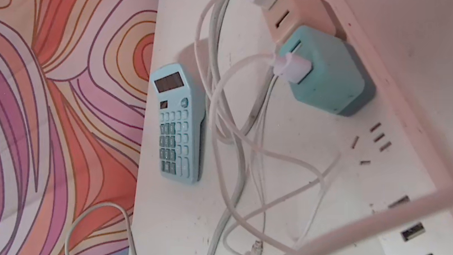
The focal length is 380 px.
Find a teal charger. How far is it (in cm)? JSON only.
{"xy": [337, 87], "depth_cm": 21.6}
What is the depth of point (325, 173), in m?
0.287
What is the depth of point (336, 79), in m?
0.213
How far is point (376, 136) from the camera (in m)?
0.222
